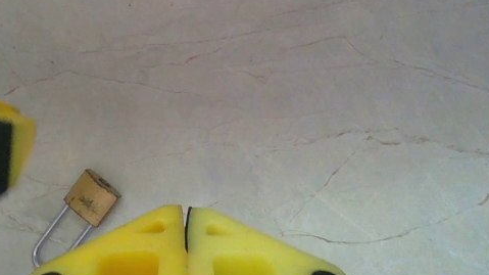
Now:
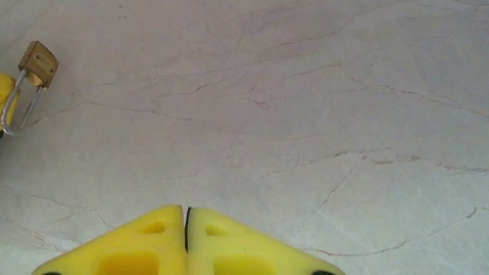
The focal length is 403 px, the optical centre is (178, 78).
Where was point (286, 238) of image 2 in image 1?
[281, 223]
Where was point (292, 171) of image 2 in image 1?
[290, 151]
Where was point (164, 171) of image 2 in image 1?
[151, 148]
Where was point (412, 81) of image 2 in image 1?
[425, 56]
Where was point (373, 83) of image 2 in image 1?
[381, 57]
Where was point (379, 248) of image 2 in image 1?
[382, 236]
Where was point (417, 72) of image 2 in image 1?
[429, 46]
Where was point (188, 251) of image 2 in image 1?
on the gripper
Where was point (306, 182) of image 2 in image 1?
[305, 163]
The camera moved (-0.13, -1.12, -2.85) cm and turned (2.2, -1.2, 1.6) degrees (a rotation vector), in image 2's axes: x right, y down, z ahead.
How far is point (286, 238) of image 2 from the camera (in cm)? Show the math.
Same point in image 1: (281, 223)
Lens distortion: small
Without the rotation = (281, 223) rotated by (-2.2, 1.2, -1.6) degrees = (296, 238)
Disparity in x = 296 - 286 = 10 px
Pixels from centre = 296 - 178 = 118 px
Depth = (focal length · move right - pixels from centre · move ahead) / disparity = (403 · (-0.13) - 118 · (-2.85)) / 10 = (-52.39 - (-336.3)) / 10 = 283.91 / 10 = 28.4 cm
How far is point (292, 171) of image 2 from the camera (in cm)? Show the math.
Same point in image 1: (290, 151)
Lens distortion: small
Without the rotation = (290, 151) rotated by (-2.2, 1.2, -1.6) degrees = (302, 164)
Disparity in x = 302 - 292 = 10 px
Pixels from centre = 302 - 178 = 124 px
Depth = (focal length · move right - pixels from centre · move ahead) / disparity = (403 · (-0.13) - 124 · (-2.85)) / 10 = (-52.39 - (-353.4)) / 10 = 301.01 / 10 = 30.1 cm
